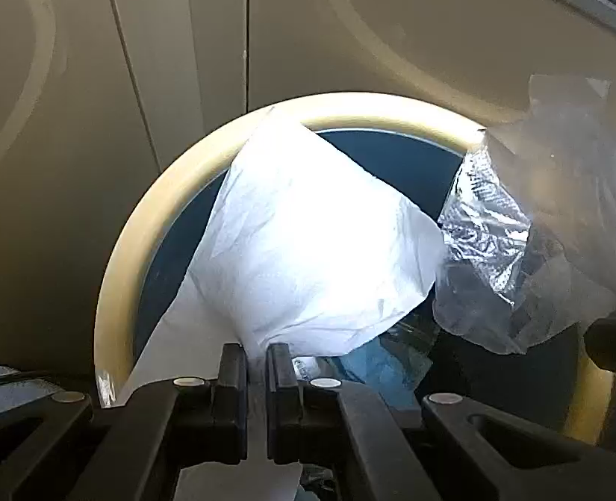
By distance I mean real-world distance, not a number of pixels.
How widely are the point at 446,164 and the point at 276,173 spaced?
0.188m

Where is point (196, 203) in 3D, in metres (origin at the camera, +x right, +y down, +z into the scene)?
(-0.066, -0.028, 0.321)

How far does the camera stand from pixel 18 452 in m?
0.069

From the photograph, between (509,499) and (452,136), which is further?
(452,136)

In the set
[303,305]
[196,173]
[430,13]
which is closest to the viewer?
[303,305]

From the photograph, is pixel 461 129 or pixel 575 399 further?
pixel 461 129

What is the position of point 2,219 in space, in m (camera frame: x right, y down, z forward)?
(-0.160, -0.015, 0.258)

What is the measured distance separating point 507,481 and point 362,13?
279 mm

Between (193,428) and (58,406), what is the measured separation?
25 millimetres

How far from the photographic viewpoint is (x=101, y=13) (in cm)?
25.8

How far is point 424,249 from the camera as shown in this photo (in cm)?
17.8

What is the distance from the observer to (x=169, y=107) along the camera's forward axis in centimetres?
39.2

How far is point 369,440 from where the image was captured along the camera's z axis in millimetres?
83

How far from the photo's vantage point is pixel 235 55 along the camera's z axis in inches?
14.73

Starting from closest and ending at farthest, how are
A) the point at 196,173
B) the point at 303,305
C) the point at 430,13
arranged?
1. the point at 303,305
2. the point at 430,13
3. the point at 196,173

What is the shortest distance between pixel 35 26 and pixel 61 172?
0.101 metres

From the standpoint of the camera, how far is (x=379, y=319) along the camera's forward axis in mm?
168

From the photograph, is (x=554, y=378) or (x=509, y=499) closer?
(x=509, y=499)

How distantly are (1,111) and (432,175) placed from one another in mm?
259

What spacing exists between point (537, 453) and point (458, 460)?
14mm

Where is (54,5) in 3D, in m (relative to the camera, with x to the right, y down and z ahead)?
(-0.116, -0.113, 0.219)

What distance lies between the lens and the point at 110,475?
6.7 centimetres

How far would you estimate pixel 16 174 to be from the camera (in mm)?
254
